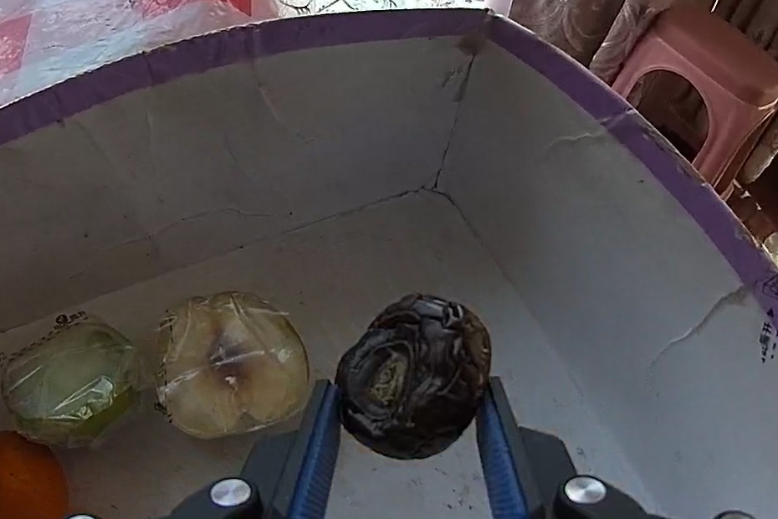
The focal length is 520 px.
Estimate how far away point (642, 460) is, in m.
0.208
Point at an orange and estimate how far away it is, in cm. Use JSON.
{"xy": [19, 486], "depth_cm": 13.6}
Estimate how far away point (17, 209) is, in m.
0.162
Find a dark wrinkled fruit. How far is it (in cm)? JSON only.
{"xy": [414, 377], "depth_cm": 11.1}
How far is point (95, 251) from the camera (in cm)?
20.3
